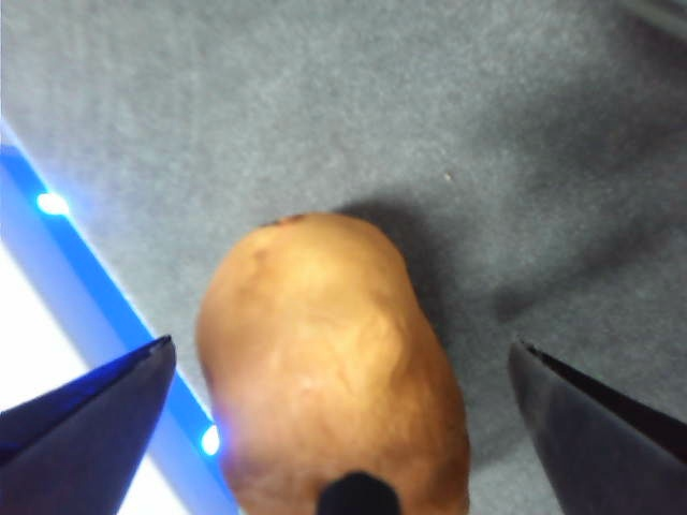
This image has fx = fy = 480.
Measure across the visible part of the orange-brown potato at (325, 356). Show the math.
Physical size ≈ 5.6 cm
Opposite edges: (296, 215), (350, 471)
Size in the image = sqrt((350 - 296)^2 + (471 - 215)^2) = 262 px
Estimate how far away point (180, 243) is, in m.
0.15
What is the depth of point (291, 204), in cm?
14.7
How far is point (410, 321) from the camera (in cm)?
10.1
